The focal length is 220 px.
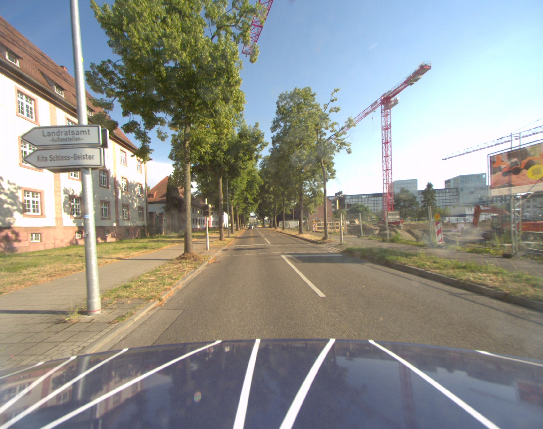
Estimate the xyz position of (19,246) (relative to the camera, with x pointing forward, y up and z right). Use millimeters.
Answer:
(13087, -2050, -16229)

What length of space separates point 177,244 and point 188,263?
1012 centimetres

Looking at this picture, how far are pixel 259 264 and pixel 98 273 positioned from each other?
612 cm

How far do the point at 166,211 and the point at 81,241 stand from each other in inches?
1069

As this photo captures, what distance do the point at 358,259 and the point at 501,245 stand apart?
5241 millimetres

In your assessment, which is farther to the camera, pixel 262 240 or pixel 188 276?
pixel 262 240

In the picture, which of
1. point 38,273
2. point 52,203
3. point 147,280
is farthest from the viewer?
point 52,203

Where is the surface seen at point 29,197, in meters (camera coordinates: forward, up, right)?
(16.19, 1.35, -18.94)

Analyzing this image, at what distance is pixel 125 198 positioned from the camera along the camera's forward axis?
2547 cm

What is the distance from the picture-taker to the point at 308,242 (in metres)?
18.3

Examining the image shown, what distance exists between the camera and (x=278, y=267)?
835 cm

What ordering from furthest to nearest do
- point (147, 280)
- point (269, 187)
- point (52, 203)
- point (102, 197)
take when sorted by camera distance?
point (269, 187)
point (102, 197)
point (52, 203)
point (147, 280)

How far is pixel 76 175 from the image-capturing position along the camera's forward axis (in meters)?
3.55

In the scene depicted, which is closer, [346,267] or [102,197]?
[346,267]

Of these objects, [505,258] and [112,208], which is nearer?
[505,258]

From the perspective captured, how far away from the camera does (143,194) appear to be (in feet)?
98.8

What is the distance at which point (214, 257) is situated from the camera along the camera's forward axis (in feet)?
38.7

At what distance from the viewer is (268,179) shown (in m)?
37.3

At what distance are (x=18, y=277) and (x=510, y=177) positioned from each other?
64.4ft

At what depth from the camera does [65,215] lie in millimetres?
16860

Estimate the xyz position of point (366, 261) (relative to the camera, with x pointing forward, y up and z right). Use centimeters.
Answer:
(960, -205, 403)

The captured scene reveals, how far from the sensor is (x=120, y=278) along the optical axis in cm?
679

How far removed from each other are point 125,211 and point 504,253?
31.0 meters
